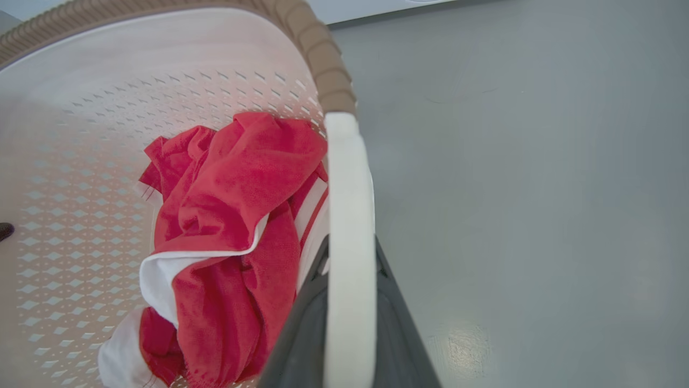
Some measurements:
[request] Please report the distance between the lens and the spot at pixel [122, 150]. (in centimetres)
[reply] Around 21.9 centimetres.
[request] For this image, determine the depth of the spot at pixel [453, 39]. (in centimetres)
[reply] Around 21.3 centimetres.
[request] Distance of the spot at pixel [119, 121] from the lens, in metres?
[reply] Around 0.194 metres.
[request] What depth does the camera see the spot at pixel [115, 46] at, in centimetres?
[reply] Around 12.8 centimetres.
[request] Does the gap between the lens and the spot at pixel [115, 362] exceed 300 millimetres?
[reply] No.
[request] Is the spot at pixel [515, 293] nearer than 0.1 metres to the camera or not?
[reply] No.
